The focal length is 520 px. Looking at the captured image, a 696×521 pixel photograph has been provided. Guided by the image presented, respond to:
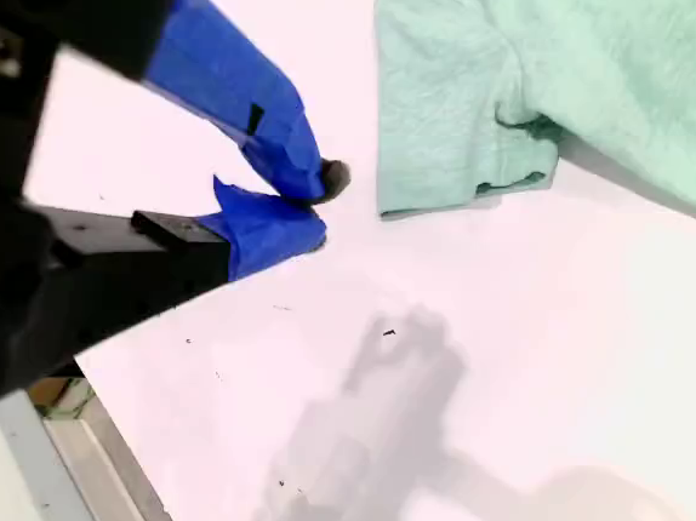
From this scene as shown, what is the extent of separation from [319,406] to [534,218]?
0.370 ft

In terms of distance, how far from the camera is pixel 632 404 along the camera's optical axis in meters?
0.144

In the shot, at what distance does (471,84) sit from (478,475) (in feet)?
0.486

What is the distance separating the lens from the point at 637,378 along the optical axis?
0.144m

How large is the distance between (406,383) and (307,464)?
5.7 cm

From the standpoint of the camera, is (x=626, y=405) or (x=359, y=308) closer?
(x=626, y=405)

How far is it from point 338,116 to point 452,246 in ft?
0.320

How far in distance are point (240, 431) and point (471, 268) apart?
0.129 m

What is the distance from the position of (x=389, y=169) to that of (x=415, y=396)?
0.097 metres

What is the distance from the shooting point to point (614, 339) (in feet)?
0.492

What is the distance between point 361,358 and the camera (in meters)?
0.200

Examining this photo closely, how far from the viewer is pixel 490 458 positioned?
0.164 m

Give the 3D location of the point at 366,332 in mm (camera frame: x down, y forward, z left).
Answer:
(31, 202, -7)

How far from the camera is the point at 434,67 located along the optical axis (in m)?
0.203

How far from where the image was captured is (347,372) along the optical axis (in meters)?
0.202

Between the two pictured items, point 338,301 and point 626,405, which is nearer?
point 626,405

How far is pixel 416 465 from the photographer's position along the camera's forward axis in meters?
0.178

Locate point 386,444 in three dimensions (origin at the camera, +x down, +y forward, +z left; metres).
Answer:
(0.071, 0.187, -0.013)

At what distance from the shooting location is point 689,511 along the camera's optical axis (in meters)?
0.132

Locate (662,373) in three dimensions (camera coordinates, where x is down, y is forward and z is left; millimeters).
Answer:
(33, 141, -84)

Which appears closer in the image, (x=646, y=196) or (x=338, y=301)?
(x=646, y=196)
